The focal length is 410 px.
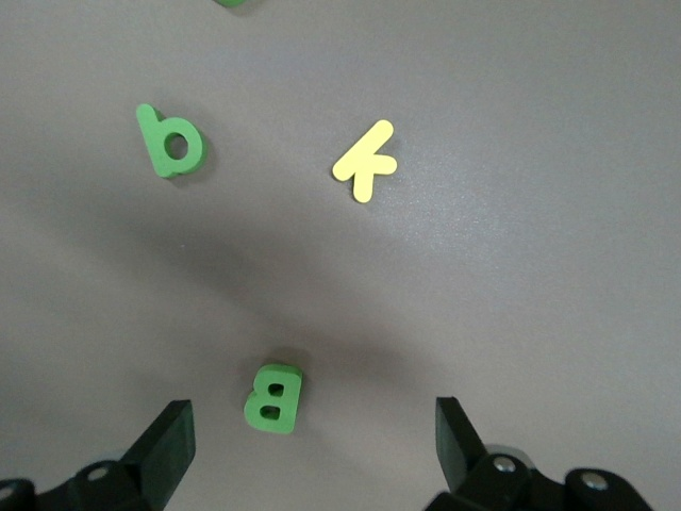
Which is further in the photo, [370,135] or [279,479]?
[279,479]

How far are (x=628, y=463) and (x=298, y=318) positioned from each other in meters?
0.18

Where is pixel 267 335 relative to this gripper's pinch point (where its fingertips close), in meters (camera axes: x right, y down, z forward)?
(-0.025, -0.022, 0.032)

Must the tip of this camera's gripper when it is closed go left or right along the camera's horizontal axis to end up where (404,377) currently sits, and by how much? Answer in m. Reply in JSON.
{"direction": "right", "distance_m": 0.041}

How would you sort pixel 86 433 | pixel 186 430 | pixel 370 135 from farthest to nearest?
pixel 86 433 > pixel 370 135 > pixel 186 430

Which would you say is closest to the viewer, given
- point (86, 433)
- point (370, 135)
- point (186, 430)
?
point (186, 430)

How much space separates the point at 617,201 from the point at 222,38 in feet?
0.64

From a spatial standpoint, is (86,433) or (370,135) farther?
(86,433)

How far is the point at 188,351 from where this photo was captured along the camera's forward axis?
19.7 cm

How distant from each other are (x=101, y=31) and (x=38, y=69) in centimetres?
3.3

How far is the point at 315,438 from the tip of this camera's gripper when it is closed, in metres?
0.05

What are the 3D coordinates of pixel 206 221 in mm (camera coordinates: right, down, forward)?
(-63, -16, 190)

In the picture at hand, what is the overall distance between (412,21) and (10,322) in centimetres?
23.3

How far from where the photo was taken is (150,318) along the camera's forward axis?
0.638 feet

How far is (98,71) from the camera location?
182mm

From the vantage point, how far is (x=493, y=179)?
0.19 meters

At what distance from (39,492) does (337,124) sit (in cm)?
23.2

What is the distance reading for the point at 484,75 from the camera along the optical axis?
0.606ft

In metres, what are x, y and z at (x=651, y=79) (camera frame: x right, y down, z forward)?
(0.141, -0.081, 0.186)

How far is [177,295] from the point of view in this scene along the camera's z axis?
19.4cm

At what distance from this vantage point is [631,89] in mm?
186

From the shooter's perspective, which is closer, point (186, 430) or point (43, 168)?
point (186, 430)

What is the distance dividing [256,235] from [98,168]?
0.257ft

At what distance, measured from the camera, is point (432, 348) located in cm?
19.8

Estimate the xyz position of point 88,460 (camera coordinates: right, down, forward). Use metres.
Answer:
(-0.126, 0.101, 0.202)

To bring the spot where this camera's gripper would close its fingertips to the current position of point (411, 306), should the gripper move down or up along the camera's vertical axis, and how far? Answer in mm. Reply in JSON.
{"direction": "up", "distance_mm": 37}

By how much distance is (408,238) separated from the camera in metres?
0.19
